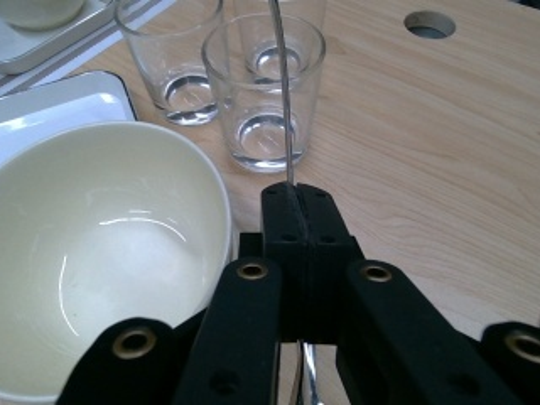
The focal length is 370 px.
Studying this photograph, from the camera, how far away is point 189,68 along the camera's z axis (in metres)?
0.251

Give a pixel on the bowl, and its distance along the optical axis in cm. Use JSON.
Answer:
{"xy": [75, 253], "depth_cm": 19.3}

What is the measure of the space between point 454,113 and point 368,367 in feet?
0.929

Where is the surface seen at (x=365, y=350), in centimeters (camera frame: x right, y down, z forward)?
(1.8, 2.7, 6.8)

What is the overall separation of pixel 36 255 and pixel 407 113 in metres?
0.275

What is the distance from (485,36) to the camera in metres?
0.351

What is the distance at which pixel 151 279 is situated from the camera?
195 mm

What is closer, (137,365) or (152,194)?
(137,365)

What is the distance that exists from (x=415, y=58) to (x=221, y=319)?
344 mm

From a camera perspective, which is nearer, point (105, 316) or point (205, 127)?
point (105, 316)

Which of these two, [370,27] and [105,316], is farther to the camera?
[370,27]

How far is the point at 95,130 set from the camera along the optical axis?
0.175 m

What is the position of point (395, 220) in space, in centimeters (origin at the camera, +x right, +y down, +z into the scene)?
(8.3, 1.2, 24.5)

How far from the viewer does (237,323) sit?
0.061 m

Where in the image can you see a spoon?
(287,102)

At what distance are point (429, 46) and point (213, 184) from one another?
29.0 centimetres

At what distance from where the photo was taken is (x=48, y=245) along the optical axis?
0.184 meters

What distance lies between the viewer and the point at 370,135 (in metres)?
0.286

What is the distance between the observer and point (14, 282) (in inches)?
6.58
